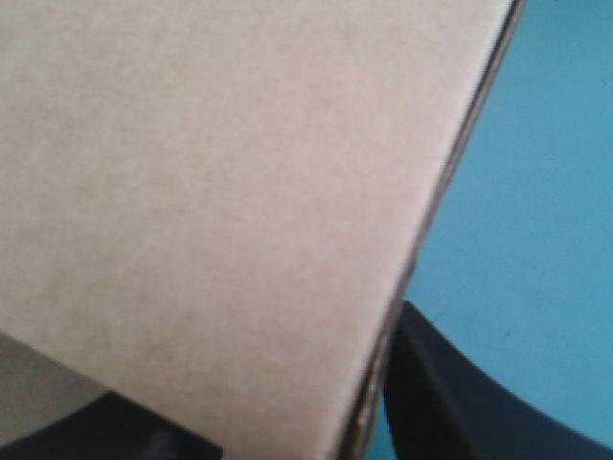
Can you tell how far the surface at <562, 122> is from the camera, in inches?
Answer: 11.1 inches.
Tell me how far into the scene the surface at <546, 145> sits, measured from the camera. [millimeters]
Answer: 278 millimeters.
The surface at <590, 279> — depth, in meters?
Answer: 0.248 meters.
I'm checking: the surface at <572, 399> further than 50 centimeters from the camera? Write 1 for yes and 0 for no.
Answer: 0
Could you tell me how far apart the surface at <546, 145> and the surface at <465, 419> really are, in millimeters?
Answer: 248 millimeters.
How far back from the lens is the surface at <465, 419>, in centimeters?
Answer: 7.0 centimeters.
